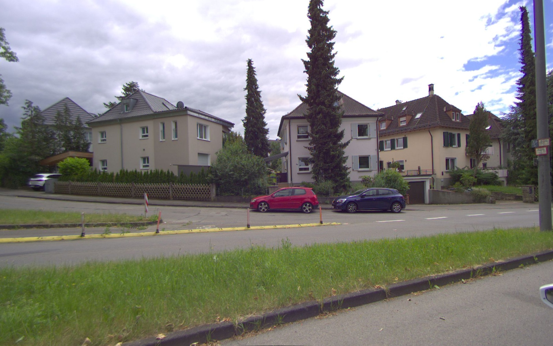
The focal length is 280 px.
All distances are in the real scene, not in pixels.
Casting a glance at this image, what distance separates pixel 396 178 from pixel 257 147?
56.1 feet

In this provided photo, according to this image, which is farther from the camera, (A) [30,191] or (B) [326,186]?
(A) [30,191]

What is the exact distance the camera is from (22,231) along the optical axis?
347 inches

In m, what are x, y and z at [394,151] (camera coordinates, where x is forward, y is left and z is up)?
(36.66, -14.93, 2.90)

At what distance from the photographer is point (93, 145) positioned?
29.5 metres

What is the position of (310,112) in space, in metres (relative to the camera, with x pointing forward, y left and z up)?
(22.94, -2.60, 4.82)

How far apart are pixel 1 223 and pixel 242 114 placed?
26.0 m

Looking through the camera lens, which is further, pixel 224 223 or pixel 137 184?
pixel 137 184

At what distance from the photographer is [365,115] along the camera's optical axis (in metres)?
25.6

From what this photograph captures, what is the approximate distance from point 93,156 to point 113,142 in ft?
9.98

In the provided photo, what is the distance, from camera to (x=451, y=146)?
33.4m

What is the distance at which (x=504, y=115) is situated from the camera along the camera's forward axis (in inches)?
1504

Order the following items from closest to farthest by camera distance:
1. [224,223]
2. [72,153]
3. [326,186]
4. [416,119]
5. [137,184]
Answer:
[224,223], [326,186], [137,184], [72,153], [416,119]

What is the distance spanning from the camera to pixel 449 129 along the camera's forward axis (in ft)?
109

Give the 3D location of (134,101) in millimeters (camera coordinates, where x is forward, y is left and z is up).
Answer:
(28883, 14716, 7227)

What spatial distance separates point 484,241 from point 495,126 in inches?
1808

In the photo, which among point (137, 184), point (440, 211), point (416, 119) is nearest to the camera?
point (440, 211)

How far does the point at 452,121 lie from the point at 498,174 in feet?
32.9

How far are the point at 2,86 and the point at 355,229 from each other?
25.6 meters

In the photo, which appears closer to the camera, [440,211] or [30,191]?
[440,211]

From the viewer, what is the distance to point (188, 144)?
84.7 ft

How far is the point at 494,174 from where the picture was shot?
1256 inches

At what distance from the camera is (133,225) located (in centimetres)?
1039
